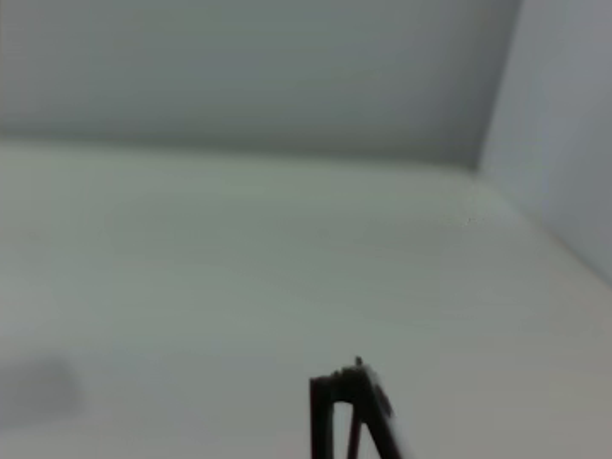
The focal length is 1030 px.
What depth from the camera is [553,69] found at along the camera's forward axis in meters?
0.696

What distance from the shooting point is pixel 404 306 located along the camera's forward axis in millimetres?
574

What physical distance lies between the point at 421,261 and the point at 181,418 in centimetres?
23.5

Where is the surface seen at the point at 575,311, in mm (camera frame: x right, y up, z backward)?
(151, -46, -599)

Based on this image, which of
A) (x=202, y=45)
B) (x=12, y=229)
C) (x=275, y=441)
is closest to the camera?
(x=275, y=441)

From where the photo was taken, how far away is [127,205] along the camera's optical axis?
0.624 metres

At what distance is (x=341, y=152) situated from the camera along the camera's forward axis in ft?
2.533

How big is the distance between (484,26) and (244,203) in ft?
0.751

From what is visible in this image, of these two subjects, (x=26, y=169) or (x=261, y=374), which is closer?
(x=261, y=374)

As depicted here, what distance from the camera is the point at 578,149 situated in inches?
26.37

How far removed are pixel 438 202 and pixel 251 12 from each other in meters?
0.184

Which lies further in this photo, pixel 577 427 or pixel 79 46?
pixel 79 46

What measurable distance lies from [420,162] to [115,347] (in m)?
0.378

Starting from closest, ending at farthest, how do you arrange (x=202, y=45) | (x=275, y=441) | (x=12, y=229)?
(x=275, y=441), (x=12, y=229), (x=202, y=45)

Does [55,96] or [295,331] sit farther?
[55,96]

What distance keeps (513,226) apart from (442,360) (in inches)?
7.89

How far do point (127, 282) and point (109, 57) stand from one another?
0.200m

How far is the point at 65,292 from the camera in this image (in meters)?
0.515

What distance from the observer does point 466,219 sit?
700 mm

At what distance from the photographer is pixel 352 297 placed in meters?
0.571

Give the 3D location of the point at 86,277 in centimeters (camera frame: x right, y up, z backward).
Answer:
(-11.5, -2.5, -53.4)

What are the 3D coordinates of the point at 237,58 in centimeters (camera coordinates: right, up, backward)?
(-4.7, 11.7, -70.5)

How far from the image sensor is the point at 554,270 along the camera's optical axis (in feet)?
2.112
